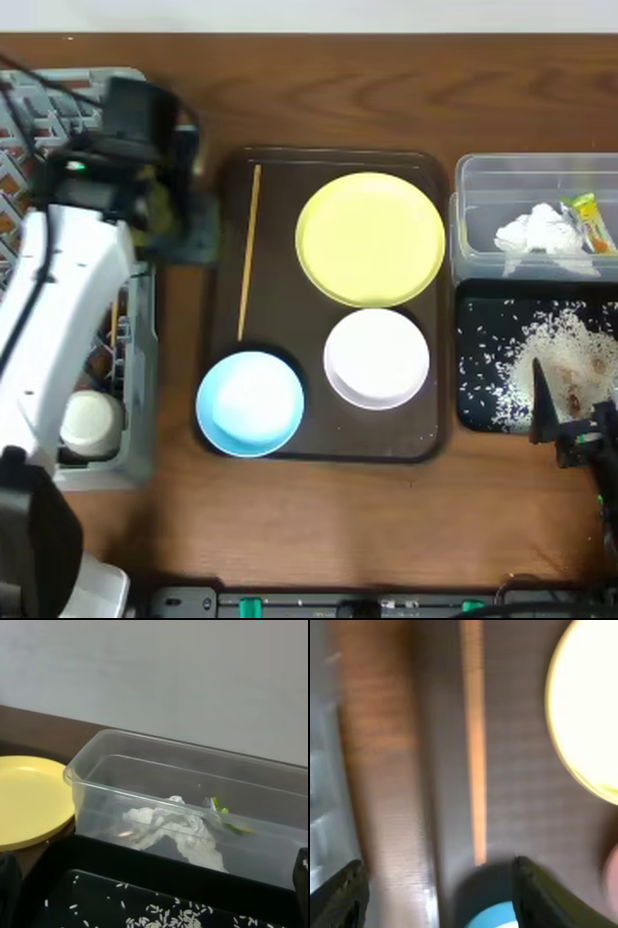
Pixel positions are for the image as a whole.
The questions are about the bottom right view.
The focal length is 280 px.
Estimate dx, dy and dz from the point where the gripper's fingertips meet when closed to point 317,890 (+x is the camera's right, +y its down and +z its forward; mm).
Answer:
(-26, -4, -27)

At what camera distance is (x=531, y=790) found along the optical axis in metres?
0.252

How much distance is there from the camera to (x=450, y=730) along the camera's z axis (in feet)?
0.773

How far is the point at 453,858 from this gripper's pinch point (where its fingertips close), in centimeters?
16.1

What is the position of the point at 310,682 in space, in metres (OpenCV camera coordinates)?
(-0.124, -0.074, 0.212)

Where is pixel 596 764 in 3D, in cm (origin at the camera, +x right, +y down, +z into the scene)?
(11.5, -0.9, 25.5)

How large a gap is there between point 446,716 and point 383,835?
11.8 cm

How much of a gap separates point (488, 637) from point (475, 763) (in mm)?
104

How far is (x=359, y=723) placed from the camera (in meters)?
0.227

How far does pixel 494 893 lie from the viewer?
25.9 cm

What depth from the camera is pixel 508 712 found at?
0.241 m

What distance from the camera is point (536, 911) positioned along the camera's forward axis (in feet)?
0.205

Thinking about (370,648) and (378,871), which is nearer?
(370,648)

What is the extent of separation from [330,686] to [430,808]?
0.435 feet

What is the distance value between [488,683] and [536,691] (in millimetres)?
41

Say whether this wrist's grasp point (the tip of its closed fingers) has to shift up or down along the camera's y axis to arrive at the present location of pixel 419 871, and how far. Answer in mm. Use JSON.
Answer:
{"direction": "down", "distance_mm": 54}

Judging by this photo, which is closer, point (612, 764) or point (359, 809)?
point (359, 809)

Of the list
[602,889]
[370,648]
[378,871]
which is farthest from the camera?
[602,889]

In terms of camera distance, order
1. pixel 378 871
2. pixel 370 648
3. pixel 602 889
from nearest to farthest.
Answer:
pixel 370 648
pixel 378 871
pixel 602 889

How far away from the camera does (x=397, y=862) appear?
9.63 inches

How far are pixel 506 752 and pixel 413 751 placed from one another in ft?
0.260

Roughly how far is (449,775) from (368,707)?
8.9 cm

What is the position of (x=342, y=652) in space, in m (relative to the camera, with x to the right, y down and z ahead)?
(-0.100, -0.101, 0.220)

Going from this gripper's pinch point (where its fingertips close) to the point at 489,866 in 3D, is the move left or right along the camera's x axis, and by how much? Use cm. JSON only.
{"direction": "right", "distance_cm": 3.3}

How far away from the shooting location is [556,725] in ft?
0.803

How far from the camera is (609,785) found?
0.847ft

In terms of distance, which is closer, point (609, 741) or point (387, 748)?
point (387, 748)
